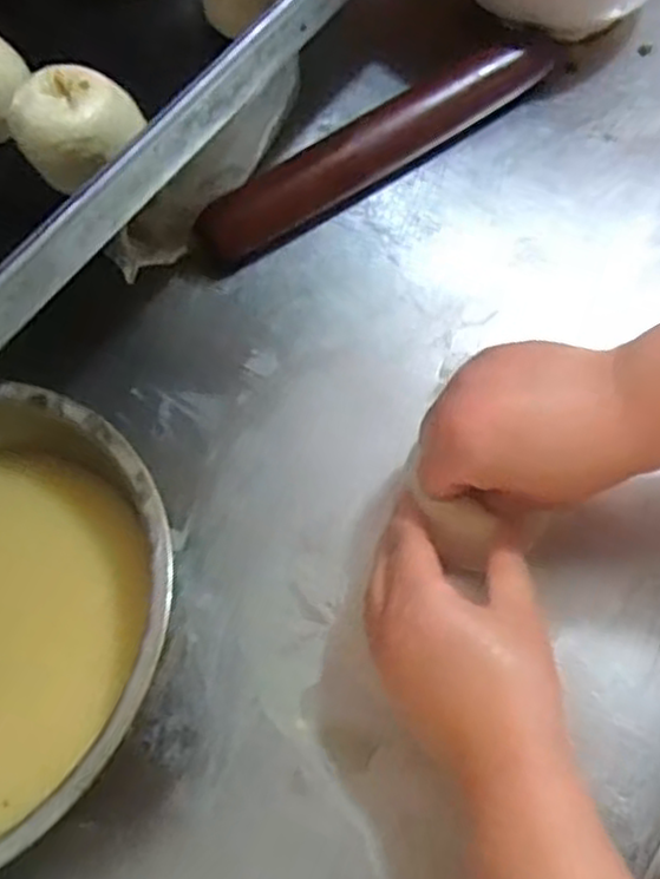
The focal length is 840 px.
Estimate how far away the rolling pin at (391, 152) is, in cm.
54.5
